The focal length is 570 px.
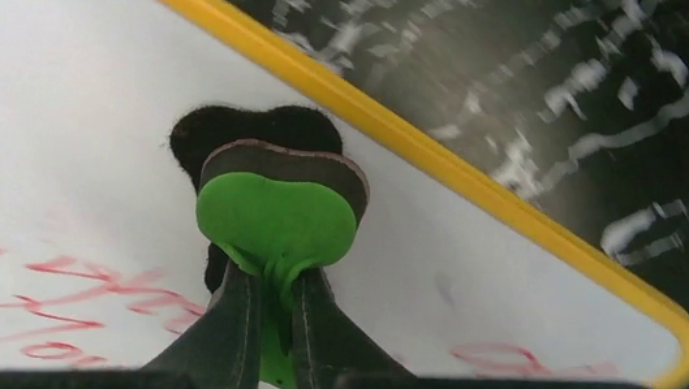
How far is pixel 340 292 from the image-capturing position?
0.511 feet

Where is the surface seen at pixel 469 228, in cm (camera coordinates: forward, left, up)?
(14.2, -3.0, -0.8)

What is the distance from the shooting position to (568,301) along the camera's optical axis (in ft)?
0.515

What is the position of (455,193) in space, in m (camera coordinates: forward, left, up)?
(0.135, -0.026, 0.000)

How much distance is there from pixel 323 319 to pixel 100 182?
0.253 feet

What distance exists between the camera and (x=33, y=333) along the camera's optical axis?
18.8cm

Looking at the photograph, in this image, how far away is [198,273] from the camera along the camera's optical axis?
6.37 inches

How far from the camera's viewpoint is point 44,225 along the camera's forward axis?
0.154 metres

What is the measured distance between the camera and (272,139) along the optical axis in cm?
12.7

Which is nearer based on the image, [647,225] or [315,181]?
[315,181]

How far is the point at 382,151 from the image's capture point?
0.127 meters

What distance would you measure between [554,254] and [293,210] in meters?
0.071

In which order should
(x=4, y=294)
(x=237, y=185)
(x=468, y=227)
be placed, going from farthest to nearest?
(x=4, y=294), (x=468, y=227), (x=237, y=185)

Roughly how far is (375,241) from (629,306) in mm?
71

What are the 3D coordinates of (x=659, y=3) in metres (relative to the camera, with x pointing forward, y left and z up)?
(0.262, -0.138, 0.084)

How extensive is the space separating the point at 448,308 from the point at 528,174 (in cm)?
13.5

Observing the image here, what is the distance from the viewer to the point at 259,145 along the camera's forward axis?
12.5 cm

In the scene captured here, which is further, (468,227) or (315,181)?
(468,227)

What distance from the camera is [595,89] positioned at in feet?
0.882

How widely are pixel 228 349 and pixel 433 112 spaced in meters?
0.211

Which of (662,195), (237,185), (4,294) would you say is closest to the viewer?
(237,185)

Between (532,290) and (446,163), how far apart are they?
1.95 inches

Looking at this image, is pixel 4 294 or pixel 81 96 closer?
pixel 81 96
